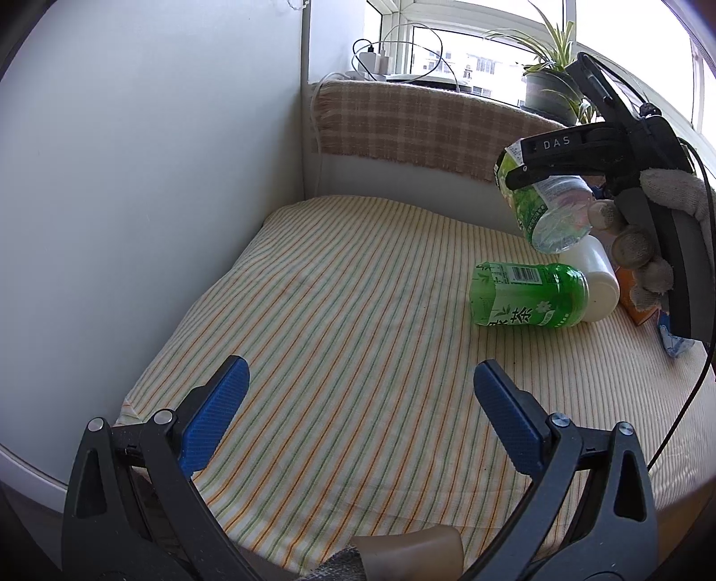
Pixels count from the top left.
[request] How far are point (489, 188) and point (168, 135) from each other? Give it in centimeters. Roughly is fine.
[reply] Around 45 centimetres, point to point.
[request] hey which is further back, point (403, 66) or point (339, 197)
[reply] Point (403, 66) is farther.
[request] i need the depth for point (374, 170)
Give it in centimeters. Roughly is fine.
[reply] Point (374, 170) sits about 45 centimetres away.
[request] Looking at this photo, what's the depth of point (455, 359)? Give it in centimeters. Roughly is fine.
[reply] 21 centimetres.
